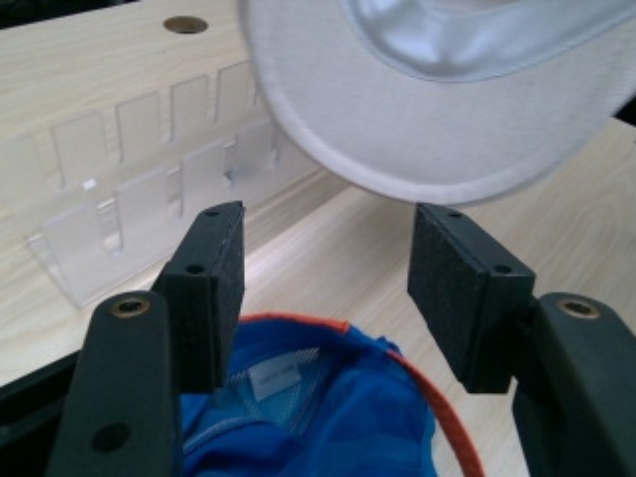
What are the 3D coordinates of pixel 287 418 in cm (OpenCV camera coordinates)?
(-1.5, 8.7, 20.7)

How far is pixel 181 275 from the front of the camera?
0.077m

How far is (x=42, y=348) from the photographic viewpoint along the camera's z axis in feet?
0.697

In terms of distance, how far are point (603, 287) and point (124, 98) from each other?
0.403 meters

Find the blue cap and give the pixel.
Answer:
[317, 408]

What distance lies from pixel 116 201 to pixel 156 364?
166 mm

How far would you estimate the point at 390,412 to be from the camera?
0.181 meters

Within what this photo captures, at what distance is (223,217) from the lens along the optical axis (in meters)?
0.104

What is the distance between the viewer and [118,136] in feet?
0.855

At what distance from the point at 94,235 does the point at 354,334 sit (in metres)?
0.133

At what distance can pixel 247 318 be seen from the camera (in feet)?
0.613

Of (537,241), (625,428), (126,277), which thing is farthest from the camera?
(537,241)

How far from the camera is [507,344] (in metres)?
0.082

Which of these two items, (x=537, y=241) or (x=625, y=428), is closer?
(x=625, y=428)

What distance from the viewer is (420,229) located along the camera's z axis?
0.356 feet

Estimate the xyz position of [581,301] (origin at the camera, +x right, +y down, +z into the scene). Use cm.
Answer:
(4.5, 1.1, 7.6)

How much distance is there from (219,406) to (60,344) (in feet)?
0.311

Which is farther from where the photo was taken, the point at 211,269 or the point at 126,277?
the point at 126,277
